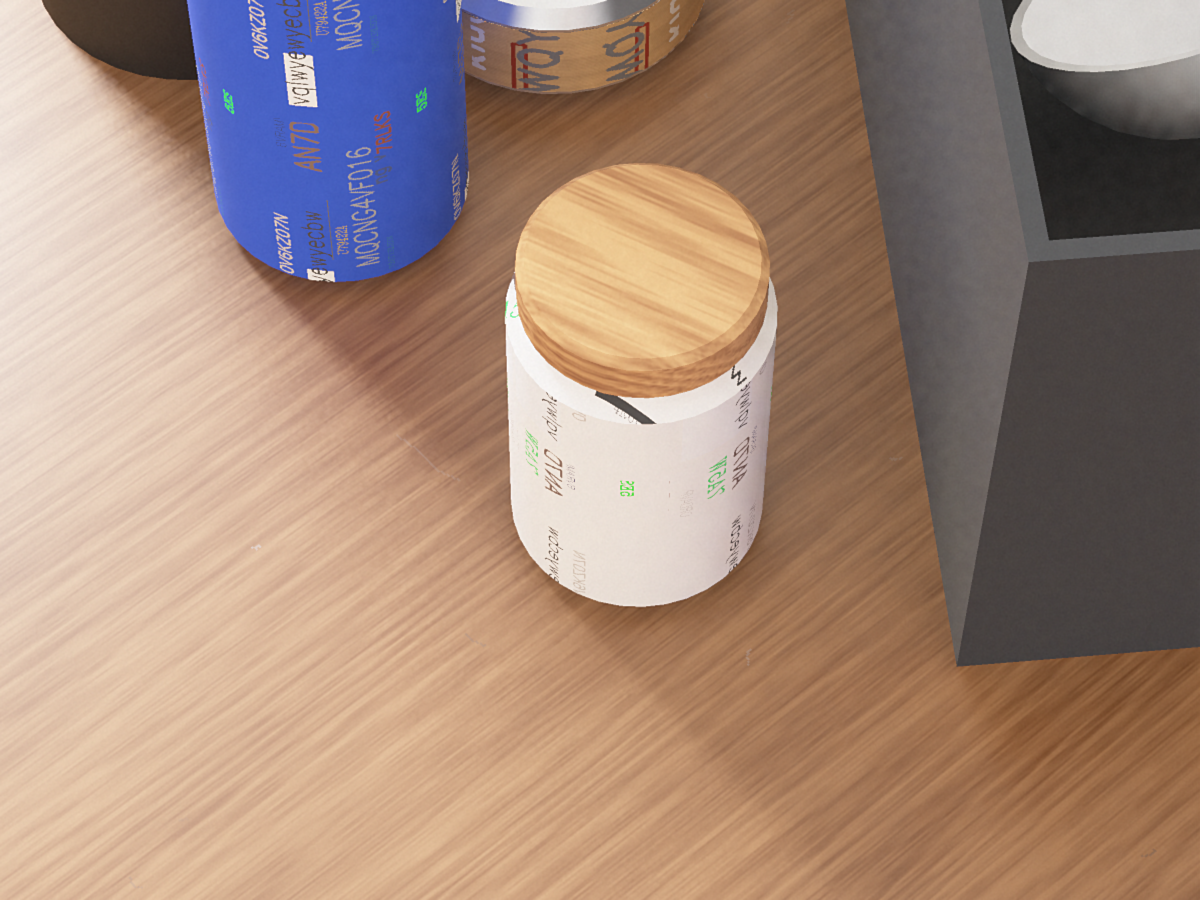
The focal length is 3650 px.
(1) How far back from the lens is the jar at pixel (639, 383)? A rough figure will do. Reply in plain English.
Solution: The range from the camera to the jar at pixel (639, 383) is 0.81 m.
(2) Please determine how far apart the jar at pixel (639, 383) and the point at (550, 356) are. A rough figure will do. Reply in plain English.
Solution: Measured point to point, the jar at pixel (639, 383) and the point at (550, 356) are 0.02 m apart.
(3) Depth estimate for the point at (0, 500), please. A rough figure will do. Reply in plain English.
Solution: The point at (0, 500) appears at a camera distance of 0.91 m.
